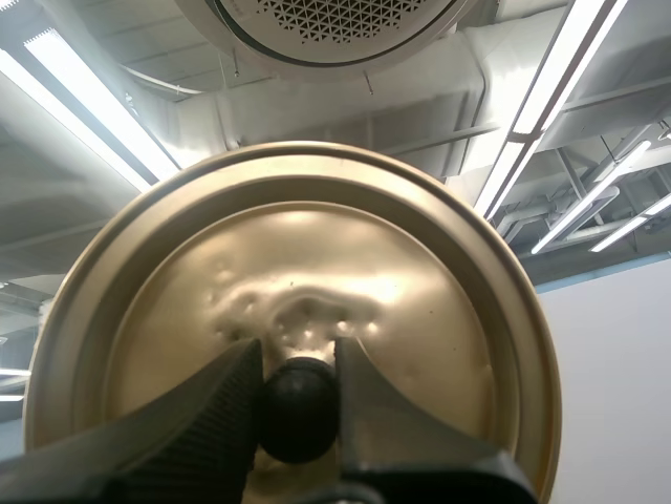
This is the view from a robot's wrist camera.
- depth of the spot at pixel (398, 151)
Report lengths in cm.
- 239.9 centimeters
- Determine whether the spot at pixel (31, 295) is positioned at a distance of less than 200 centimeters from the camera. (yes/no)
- no
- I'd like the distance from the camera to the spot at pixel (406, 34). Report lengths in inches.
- 51.7 inches
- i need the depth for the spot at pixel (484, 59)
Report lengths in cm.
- 201.0 centimeters
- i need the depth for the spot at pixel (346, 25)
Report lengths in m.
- 1.235 meters
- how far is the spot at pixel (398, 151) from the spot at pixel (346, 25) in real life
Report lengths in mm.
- 1211 millimeters
